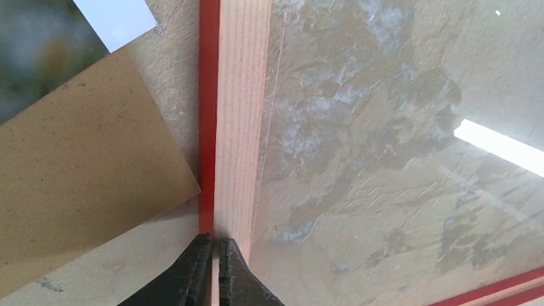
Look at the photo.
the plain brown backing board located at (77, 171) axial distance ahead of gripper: 9 mm.
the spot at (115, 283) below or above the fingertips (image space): Below.
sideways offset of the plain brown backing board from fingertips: Left by 46 mm.
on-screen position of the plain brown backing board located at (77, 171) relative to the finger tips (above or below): Above.
